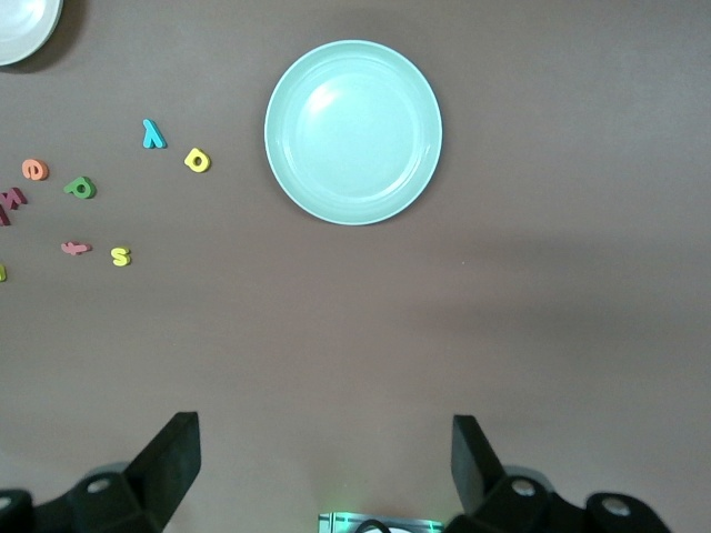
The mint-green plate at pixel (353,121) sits 402 millimetres from the gripper's fingertips.
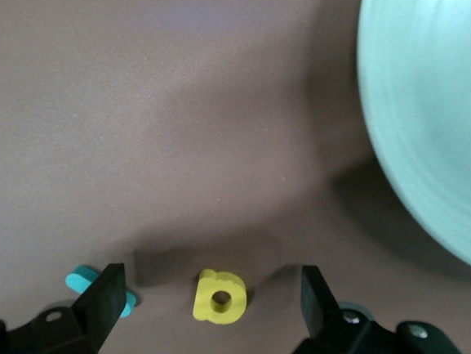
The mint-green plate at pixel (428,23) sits 149 millimetres from the gripper's fingertips.
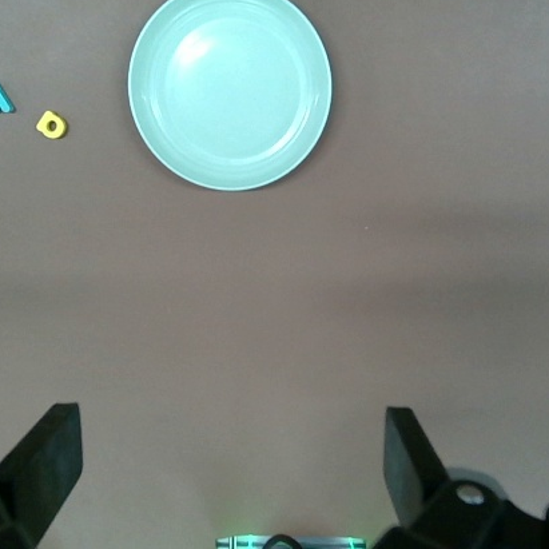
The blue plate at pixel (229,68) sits 420 millimetres from the gripper's fingertips.
